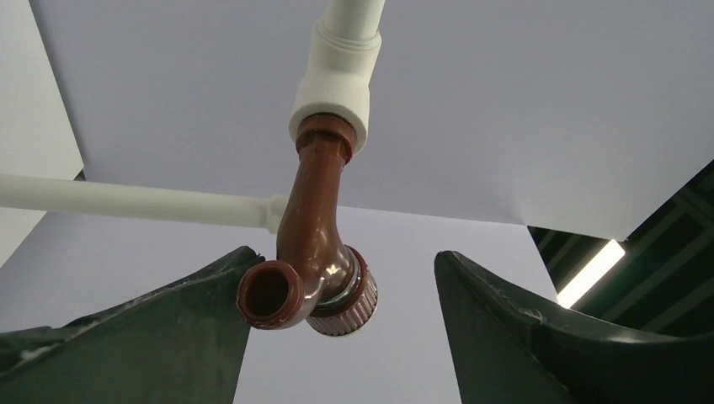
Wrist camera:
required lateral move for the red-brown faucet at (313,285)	left
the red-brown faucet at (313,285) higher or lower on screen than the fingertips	lower
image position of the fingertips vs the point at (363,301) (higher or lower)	higher
